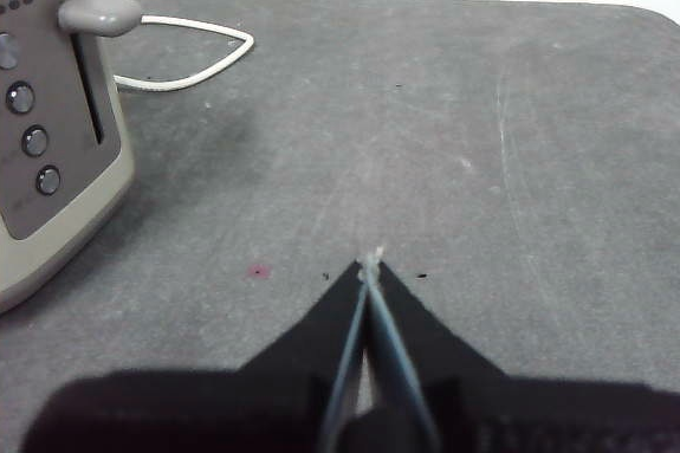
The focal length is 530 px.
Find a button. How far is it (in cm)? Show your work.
Pixel: (4, 45)
Edges: (4, 33), (4, 68)
Apparent size = 68 - 33 = 35 px
Physical size ~ 1.3 cm
Distance from the camera = focal length * physical size / apparent size = 530 * 1.3 / 35 = 19.7 cm
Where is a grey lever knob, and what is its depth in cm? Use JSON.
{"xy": [96, 14], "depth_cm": 23.1}
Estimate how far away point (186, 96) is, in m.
0.451
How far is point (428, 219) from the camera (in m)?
0.332
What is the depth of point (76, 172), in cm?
26.1
